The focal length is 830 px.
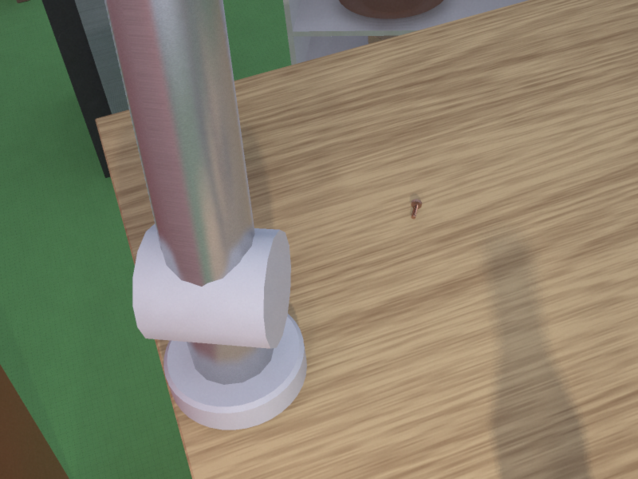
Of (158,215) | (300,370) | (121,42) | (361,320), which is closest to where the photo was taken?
(121,42)

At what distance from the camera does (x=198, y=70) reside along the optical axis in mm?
551

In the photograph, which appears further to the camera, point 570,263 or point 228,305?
point 570,263

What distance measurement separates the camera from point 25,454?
4.393 ft

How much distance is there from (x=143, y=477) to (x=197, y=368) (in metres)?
1.071

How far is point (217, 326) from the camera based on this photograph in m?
0.665

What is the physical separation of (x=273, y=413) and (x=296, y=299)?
0.465 ft

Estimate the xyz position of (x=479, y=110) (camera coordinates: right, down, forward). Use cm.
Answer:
(20.2, -16.2, 104.4)

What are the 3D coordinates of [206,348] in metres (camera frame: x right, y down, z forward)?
(-0.095, 0.093, 0.709)

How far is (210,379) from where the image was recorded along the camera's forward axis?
2.446ft

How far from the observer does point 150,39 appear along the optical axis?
0.531 m

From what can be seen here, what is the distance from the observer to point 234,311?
2.144 feet

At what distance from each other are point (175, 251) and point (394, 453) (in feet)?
0.853

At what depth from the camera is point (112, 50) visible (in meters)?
2.099

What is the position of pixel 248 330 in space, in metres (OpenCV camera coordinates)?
(-0.056, 0.072, 0.661)

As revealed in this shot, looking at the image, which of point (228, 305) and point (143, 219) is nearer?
point (228, 305)

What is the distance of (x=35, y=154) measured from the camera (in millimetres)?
2519

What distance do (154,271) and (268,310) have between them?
96 millimetres

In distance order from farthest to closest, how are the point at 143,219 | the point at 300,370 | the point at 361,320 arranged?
the point at 143,219 → the point at 361,320 → the point at 300,370

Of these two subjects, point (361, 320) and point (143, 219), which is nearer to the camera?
point (361, 320)

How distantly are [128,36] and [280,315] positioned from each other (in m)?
0.277

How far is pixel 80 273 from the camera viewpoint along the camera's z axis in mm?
2150

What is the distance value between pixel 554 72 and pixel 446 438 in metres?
0.568
